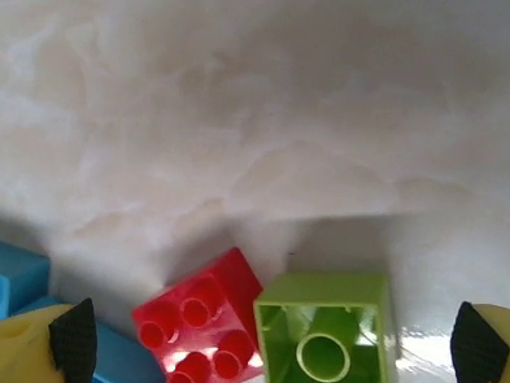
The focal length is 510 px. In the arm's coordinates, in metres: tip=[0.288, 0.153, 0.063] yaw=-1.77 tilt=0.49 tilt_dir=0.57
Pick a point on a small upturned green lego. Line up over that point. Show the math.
Small upturned green lego: pixel (327, 347)
Going straight down, the gripper lands at: (337, 242)
Error right in the image ≈ 0.000 m
Error up in the image ≈ -0.025 m
Image right, in the arm's axes = (cos(yaw), sin(yaw)) = (cos(-1.77), sin(-1.77)) = (-0.198, -0.980)
Image up, in the arm's axes = (-sin(yaw), cos(yaw)) = (0.980, -0.198)
Move = error right · image right + error up · image up = 0.000 · (-0.198, -0.980) + (-0.025) · (0.980, -0.198) = (-0.025, 0.005) m
Goal = tip + move = (0.288, 0.153) + (-0.025, 0.005) = (0.263, 0.158) m
Distance to move = √((-0.025)² + 0.005²) = 0.025 m
Lined up before the move (within 0.02 m)? 0.025 ≥ 0.02, so no
